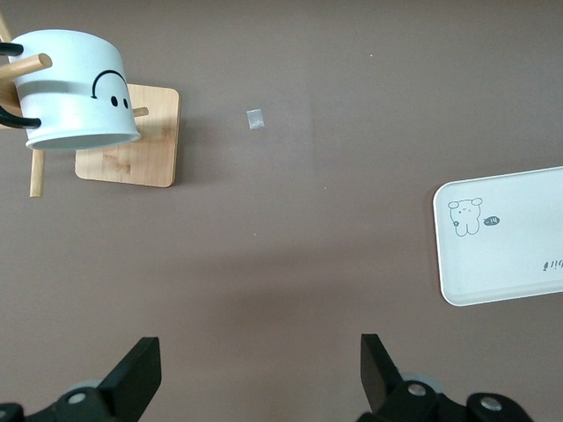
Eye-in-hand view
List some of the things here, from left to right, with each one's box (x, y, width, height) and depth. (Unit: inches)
- white mug: [0, 30, 141, 120], 10.9 in
- wooden mug rack: [0, 12, 180, 186], 21.9 in
- clear tape piece: [246, 109, 19, 20], 22.1 in
- white rectangular tray: [434, 167, 129, 139], 23.1 in

